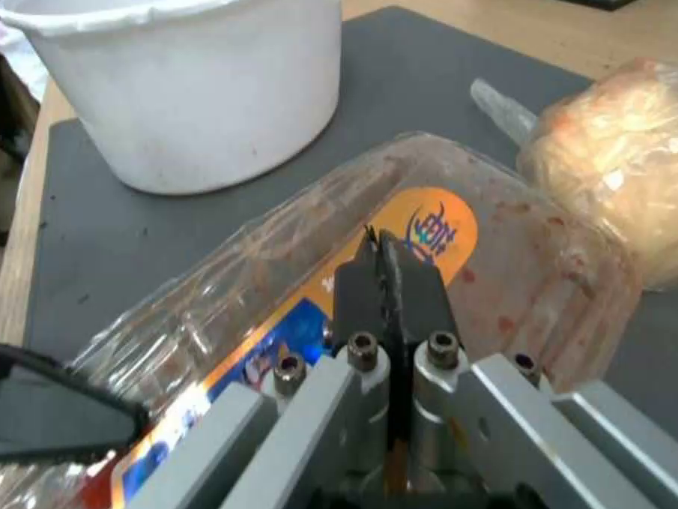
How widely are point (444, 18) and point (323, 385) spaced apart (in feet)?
1.387

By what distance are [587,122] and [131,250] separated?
25.3 cm

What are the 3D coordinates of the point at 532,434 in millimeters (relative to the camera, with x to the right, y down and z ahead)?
(35, 24, 65)

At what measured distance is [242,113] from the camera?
0.225 m

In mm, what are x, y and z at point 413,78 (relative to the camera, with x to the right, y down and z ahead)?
(66, -118, 324)

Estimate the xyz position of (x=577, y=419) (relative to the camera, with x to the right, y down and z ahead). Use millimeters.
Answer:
(49, 26, 74)

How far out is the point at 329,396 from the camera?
77 millimetres

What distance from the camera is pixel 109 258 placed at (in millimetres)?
226

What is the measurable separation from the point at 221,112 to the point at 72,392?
0.140 metres

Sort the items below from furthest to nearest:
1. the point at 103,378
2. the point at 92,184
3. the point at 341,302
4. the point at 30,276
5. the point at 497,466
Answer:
the point at 92,184 > the point at 30,276 > the point at 103,378 > the point at 341,302 > the point at 497,466

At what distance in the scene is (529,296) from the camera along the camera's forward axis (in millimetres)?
154

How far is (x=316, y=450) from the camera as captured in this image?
2.61 inches

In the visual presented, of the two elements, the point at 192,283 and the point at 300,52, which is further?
the point at 300,52

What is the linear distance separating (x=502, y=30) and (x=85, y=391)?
1.341ft

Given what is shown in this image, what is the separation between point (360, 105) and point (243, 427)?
10.48 inches

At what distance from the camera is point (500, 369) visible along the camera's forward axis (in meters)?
0.079

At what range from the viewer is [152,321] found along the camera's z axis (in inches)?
6.88

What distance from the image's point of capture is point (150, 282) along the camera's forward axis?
0.684 ft

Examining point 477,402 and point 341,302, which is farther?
point 341,302

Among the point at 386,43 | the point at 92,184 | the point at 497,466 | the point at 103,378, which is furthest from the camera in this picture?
the point at 386,43

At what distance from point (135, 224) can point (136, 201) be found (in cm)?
2.2

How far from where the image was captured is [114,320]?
19.3cm
